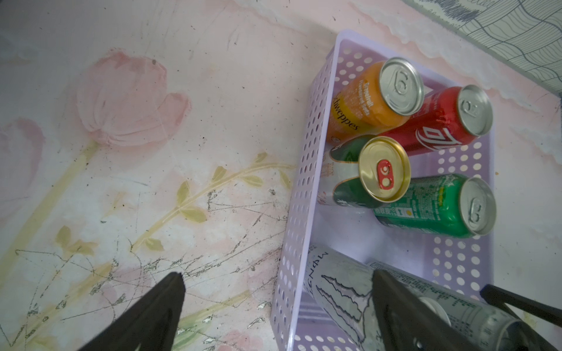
Input: How far laterally do the gripper fingers have to travel to be aligned with the dark green gold-topped can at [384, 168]?
Output: 9.3 cm to the right
Input: Teleop question: on the wrist feed, do I drive up or down to aim at the dark green gold-topped can?
Output: up
Input: How far forward is the dark green gold-topped can, measured from the fingertips along where the gripper points?
Output: about 9.1 cm
